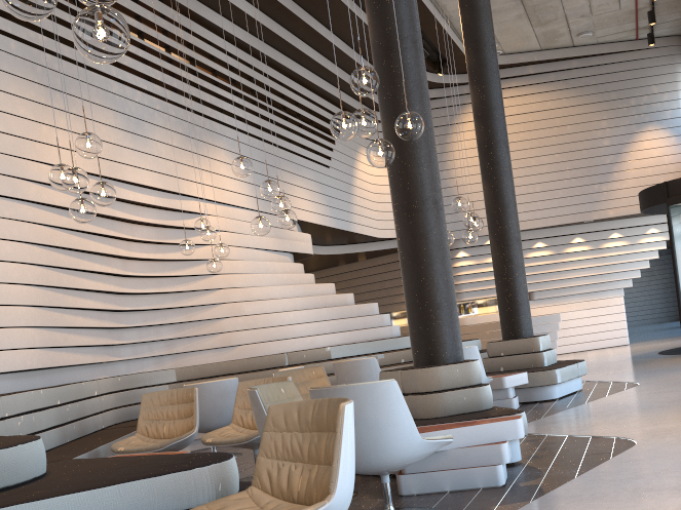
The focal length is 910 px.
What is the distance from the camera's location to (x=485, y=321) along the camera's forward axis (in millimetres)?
19508

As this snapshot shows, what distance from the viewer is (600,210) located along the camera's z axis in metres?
18.5

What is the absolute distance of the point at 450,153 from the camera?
18.9 metres

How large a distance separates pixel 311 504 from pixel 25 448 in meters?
1.32

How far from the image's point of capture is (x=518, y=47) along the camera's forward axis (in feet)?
59.3

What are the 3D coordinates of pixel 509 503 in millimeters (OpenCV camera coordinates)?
(905, 1323, 4699)

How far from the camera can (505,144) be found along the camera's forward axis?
35.6 feet

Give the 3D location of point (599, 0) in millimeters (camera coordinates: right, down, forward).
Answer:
(4441, -4332, 15979)

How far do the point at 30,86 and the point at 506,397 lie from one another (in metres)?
5.48

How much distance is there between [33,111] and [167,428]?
306 centimetres

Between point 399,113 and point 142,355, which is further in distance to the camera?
point 142,355

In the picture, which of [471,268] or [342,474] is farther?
[471,268]

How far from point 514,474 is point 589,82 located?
14511 millimetres

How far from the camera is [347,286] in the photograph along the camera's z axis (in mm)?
21517

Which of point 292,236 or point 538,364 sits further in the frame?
point 292,236

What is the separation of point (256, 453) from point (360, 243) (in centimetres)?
1222

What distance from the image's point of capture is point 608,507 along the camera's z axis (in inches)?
167

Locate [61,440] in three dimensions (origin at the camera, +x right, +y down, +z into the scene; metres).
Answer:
(-2.49, 1.65, 8.01)

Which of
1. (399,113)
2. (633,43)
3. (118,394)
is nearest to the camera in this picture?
(399,113)

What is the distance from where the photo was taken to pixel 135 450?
6855 mm

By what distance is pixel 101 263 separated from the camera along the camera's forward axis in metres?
9.30

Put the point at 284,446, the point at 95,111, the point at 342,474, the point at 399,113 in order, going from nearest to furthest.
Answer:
1. the point at 342,474
2. the point at 284,446
3. the point at 399,113
4. the point at 95,111

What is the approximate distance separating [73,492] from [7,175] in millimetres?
4955
